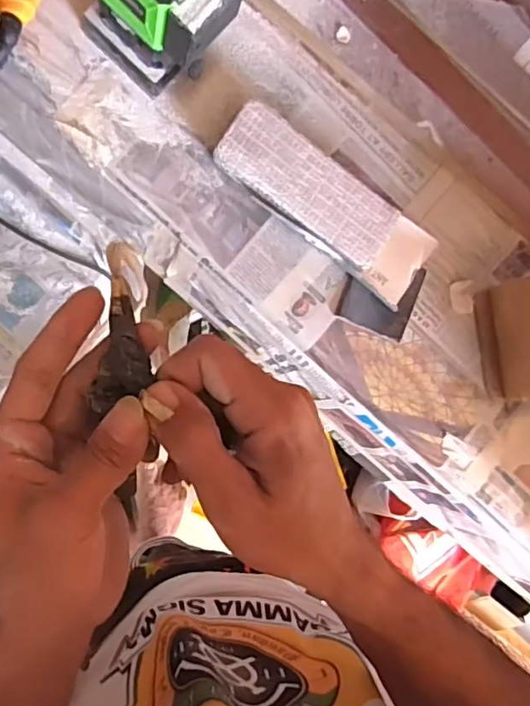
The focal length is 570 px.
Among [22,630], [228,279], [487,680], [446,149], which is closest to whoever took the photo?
[22,630]

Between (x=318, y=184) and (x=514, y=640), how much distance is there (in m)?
1.353

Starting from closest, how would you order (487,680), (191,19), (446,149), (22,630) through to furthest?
1. (22,630)
2. (487,680)
3. (191,19)
4. (446,149)

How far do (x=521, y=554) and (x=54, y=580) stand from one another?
626mm

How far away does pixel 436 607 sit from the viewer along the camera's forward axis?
0.290 m

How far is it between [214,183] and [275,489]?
436mm

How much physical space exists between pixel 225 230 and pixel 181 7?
0.629ft

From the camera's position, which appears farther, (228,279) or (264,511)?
(228,279)

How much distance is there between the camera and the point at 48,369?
268 millimetres

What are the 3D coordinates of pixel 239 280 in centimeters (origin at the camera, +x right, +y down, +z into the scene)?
(-3.0, -7.0, 60.6)

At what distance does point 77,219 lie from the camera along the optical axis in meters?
0.741

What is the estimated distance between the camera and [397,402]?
0.634 m

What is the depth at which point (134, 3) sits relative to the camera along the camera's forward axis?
0.510 meters

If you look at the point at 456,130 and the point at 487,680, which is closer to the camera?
the point at 487,680

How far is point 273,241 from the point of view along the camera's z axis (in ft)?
2.022

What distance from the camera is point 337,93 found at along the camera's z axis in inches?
25.45

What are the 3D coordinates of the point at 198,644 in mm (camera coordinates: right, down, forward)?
(-43, 186, 340)

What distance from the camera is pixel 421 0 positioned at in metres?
0.665

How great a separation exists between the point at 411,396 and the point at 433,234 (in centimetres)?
17.8

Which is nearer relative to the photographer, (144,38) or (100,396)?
(100,396)

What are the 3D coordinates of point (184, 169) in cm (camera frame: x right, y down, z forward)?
(-8.5, -17.9, 59.9)

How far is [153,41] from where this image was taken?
0.532 m

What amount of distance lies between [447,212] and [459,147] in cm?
6.5
